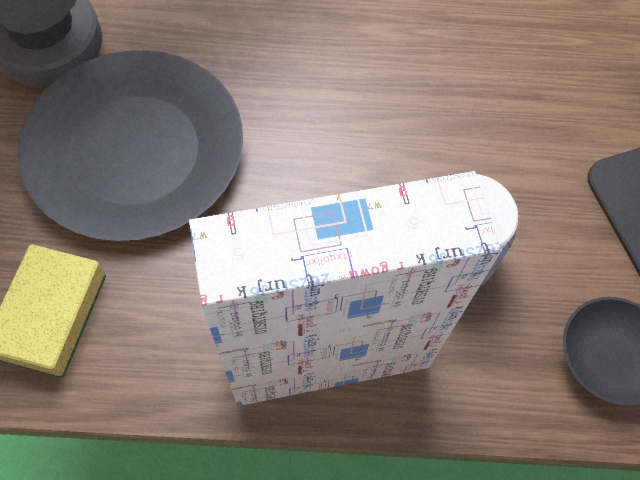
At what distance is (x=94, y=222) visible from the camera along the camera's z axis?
0.755 metres

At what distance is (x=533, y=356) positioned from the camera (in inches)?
28.55

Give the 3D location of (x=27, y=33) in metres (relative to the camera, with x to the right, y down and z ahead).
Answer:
(-0.303, -0.214, 0.765)

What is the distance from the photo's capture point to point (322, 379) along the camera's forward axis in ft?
2.197

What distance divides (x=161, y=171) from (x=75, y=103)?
0.426ft

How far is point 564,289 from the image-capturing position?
29.74 inches

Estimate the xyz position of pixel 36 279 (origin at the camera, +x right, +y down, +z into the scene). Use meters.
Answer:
(-0.271, 0.038, 0.707)

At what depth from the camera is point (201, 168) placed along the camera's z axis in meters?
0.794

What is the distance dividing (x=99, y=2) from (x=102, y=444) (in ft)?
2.578

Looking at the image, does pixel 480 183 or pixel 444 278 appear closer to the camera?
pixel 444 278

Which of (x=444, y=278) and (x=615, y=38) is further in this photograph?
(x=615, y=38)

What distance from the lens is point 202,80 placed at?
0.828m

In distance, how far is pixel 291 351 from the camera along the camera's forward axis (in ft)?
1.860

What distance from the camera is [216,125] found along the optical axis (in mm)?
812

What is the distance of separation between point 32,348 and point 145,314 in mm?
109

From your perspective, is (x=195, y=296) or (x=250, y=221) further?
(x=195, y=296)

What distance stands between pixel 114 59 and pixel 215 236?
45.9cm
